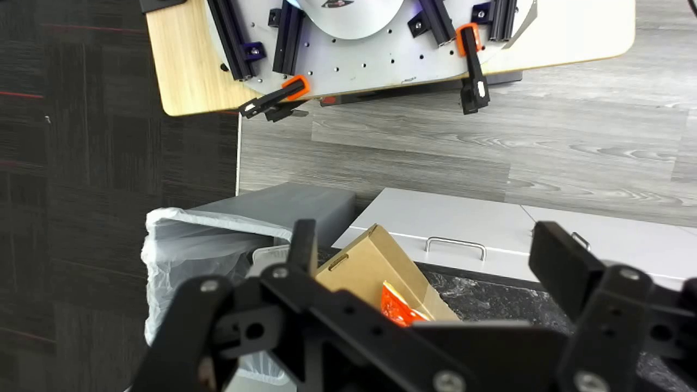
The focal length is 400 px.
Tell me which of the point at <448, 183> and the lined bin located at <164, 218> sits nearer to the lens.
The lined bin located at <164, 218> is closest.
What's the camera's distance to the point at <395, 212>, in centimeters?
105.0 centimeters, roughly.
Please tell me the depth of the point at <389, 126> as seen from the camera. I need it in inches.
58.1 inches or so.
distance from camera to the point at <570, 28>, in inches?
Approximately 20.0 inches.
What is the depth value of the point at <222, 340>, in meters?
It's 0.107 meters away.
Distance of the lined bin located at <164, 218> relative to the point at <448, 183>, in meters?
About 0.961 meters apart.
